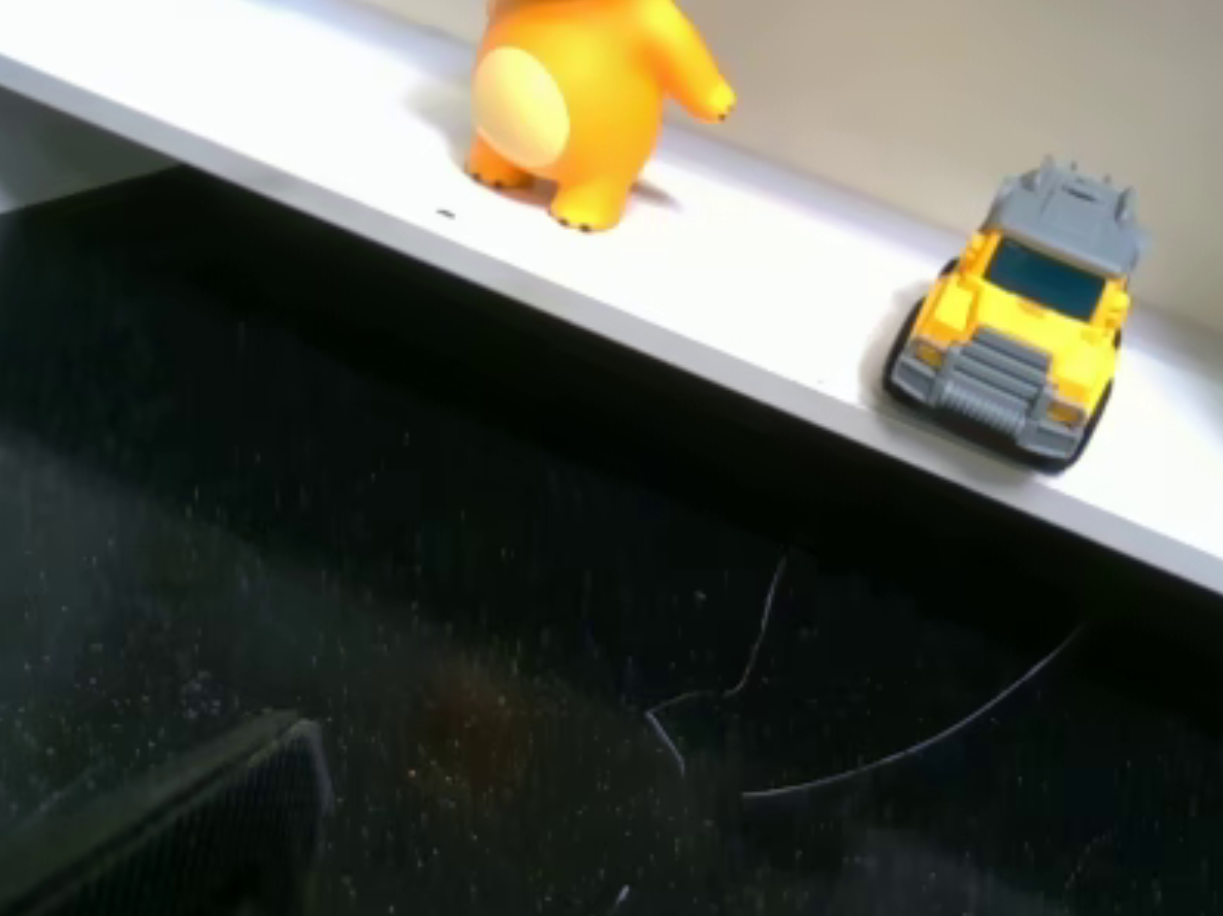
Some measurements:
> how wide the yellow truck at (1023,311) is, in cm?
5.4 cm
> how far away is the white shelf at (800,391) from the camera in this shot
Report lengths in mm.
310 mm
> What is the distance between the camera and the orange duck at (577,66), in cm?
31.6 cm
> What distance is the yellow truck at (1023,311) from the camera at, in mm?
279 mm
